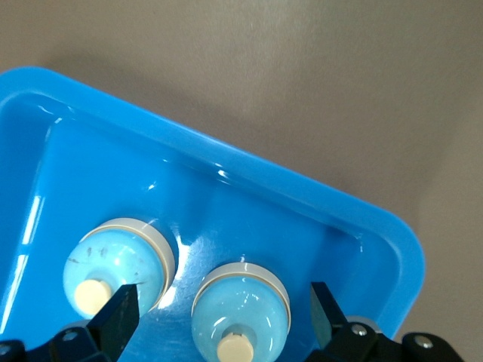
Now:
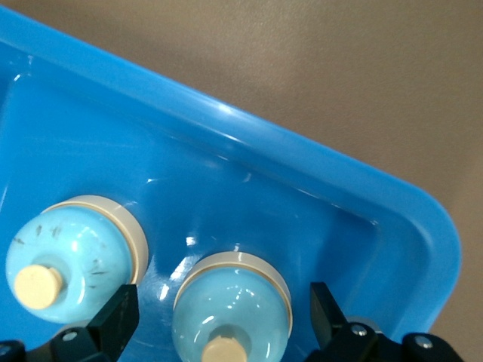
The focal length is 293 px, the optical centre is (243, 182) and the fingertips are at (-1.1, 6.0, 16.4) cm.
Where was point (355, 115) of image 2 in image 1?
[341, 149]
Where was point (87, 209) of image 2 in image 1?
[124, 230]
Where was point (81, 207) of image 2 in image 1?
[118, 229]
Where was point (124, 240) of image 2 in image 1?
[156, 255]
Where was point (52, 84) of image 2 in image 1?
[85, 125]
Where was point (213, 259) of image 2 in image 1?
[223, 269]
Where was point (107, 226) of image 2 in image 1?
[141, 244]
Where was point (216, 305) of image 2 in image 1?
[228, 308]
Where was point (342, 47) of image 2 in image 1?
[329, 93]
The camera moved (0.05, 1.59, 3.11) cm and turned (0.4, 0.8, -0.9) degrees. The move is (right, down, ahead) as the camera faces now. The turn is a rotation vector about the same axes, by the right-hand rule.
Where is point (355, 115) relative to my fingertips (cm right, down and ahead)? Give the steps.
Same point in image 1: (341, 149)
Lens distortion: small
With the camera's turn undone = (341, 149) rotated by (-0.4, -0.8, 0.9) degrees = (337, 153)
Disparity in y = 153 - 115 = 38 px
Pixels from centre = 153 - 182 = -29 px
Depth = (focal length · move down - pixels from centre · move ahead) / disparity = (293 · 1.59 - (-29) · 3.11) / 38 = (465.87 - (-90.19)) / 38 = 556.06 / 38 = 14.6 cm
Right of the camera = (x - centre x) · depth / focal length = (355 - 243) · 14.6 / 293 = 5.6 cm
Down from the camera = (y - centre y) · depth / focal length = (115 - 182) · 14.6 / 293 = -3.3 cm
Offset = (right, down, depth) - fingertips = (5.6, -3.3, 14.6) - (-1.1, 6.0, 16.4) = (6.7, -9.3, -1.8) cm
Between the fingers? no
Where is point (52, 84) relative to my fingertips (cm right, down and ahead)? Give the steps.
Same point in image 1: (85, 125)
Lens distortion: small
With the camera's turn undone = (85, 125) rotated by (-0.4, -0.8, 0.9) degrees = (81, 124)
Disparity in y = 124 - 84 = 40 px
Pixels from centre = 124 - 182 = -58 px
Depth = (focal length · move down - pixels from centre · move ahead) / disparity = (293 · 1.59 - (-58) · 3.11) / 40 = (465.87 - (-180.38)) / 40 = 646.25 / 40 = 16.2 cm
Right of the camera ≈ -10.7 cm
Down from the camera ≈ -5.5 cm
Offset = (right, down, depth) - fingertips = (-10.7, -5.5, 16.2) - (-1.1, 6.0, 16.4) = (-9.6, -11.5, -0.2) cm
Between the fingers? no
